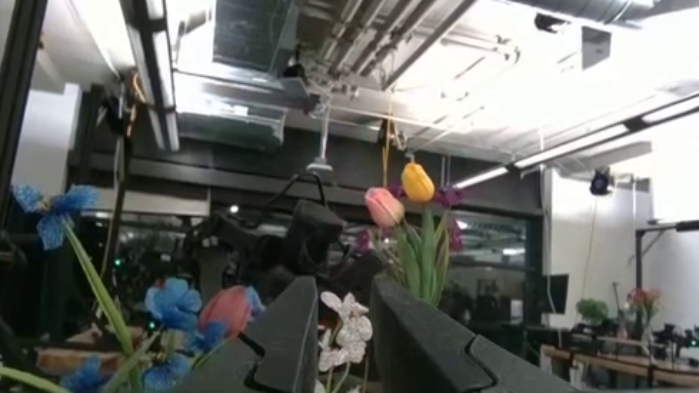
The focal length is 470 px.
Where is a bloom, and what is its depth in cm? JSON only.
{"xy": [63, 205], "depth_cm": 20.9}
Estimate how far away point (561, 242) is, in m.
4.914
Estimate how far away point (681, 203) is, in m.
4.499
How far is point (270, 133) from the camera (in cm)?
458.3
